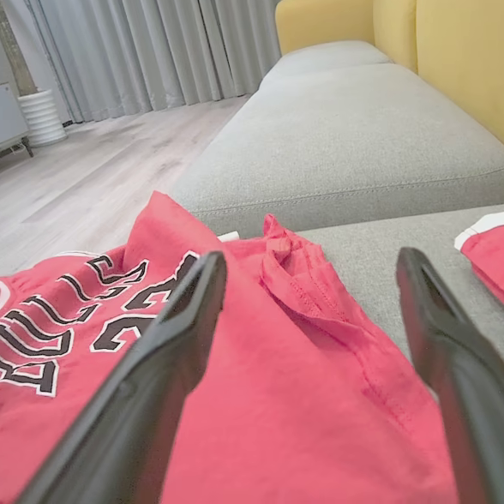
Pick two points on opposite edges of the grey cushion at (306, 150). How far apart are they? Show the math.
Physical size ≈ 48.7 cm
Edges: (191, 166), (483, 127)
Apparent size = √((483 − 191)² + (166 − 127)²) = 295 px
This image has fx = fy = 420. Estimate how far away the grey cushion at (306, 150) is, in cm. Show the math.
Distance = focal length × physical size / apparent size = 420 × 48.7 / 295 = 69.3 cm
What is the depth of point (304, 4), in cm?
259.0
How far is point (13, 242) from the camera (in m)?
1.494
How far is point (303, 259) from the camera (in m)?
0.319
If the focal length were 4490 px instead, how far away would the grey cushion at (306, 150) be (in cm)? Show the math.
Distance = focal length × physical size / apparent size = 4490 × 48.7 / 295 = 741.2 cm
